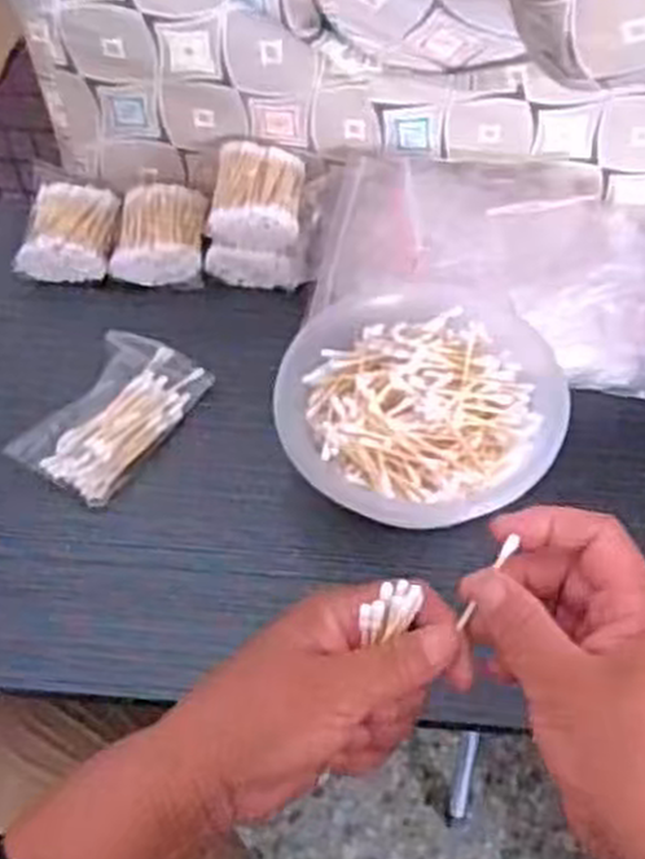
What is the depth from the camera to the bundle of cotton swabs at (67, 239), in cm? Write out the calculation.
Edges: (78, 184), (56, 285)
Physical size parallel to the image plane ≈ 7.4 cm
Apparent size = √((78 - 56)² + (285 - 184)²) = 103 px
Focal length ≈ 980 px
Distance from the camera = focal length · physical size / apparent size = 980 · 7.4 / 103 = 70.4 cm
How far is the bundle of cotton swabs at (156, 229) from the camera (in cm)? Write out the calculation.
Edges: (156, 182), (156, 288)
Physical size parallel to the image plane ≈ 7.5 cm
Apparent size = 288 - 182 = 106 px
Distance from the camera = focal length · physical size / apparent size = 980 · 7.5 / 106 = 69.3 cm
